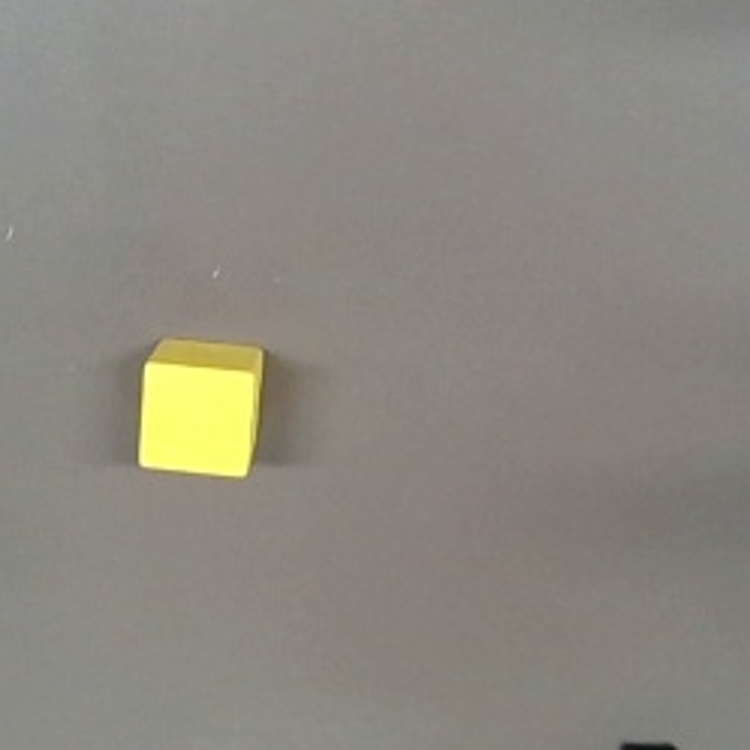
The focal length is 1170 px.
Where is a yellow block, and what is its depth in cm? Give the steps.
Pixel: (197, 387)
Edges: (193, 470), (207, 341)
Size in pixels = √((207 − 193)² + (470 − 341)²) = 130 px
Real size ≈ 6.1 cm
Distance = focal length × real size ÷ size in pixels = 1170 × 6.1 ÷ 130 = 54.9 cm
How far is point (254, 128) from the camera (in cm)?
54.0
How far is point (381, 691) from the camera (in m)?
0.607
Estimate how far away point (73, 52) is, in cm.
53.3
